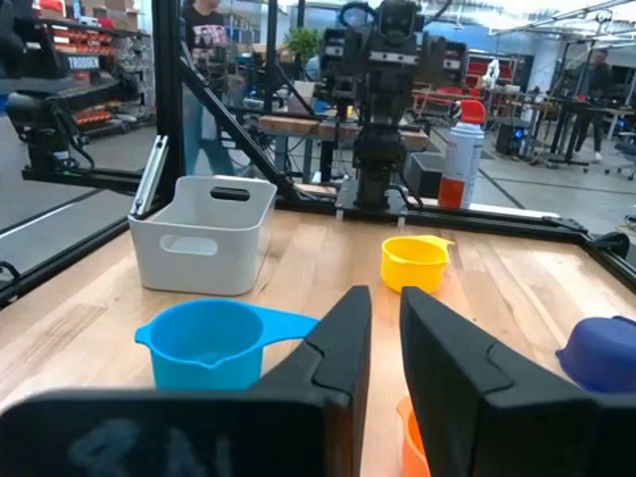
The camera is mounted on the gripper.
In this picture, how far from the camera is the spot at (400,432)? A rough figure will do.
30 centimetres
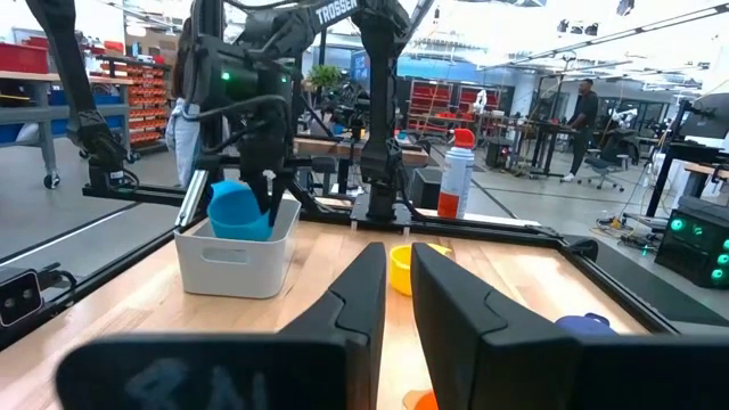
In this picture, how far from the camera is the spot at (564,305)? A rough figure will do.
51 centimetres
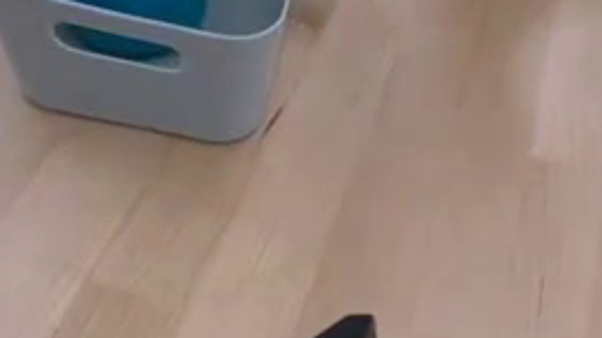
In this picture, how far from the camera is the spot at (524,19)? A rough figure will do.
49 centimetres
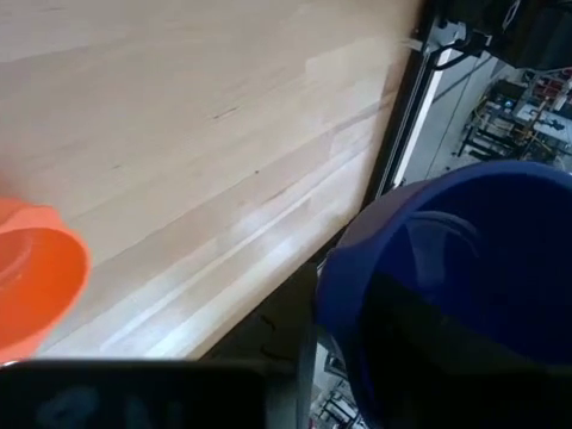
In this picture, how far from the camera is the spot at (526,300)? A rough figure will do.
11 centimetres
